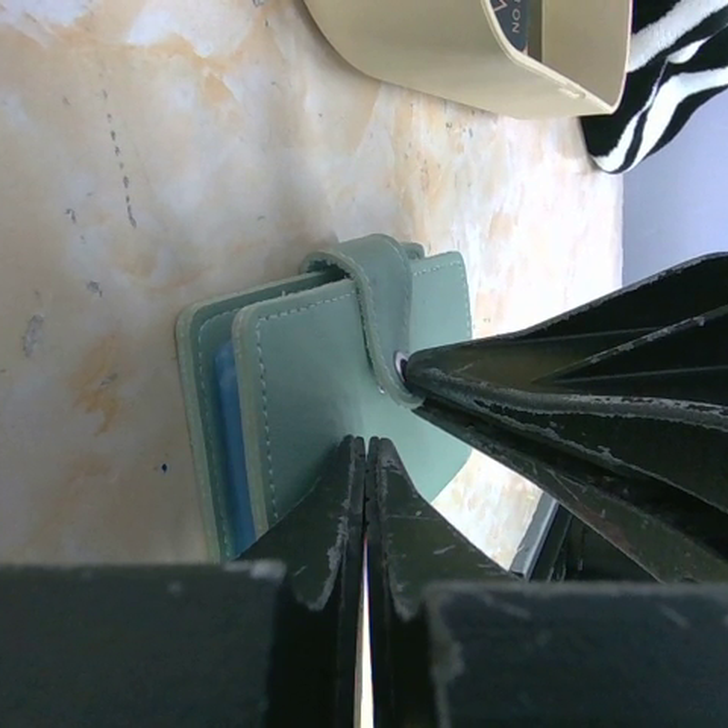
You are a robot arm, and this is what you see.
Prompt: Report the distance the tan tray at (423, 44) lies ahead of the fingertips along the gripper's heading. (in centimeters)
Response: 6.0 cm more.

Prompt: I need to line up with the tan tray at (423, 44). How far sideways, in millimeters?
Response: Should be 12 mm right.

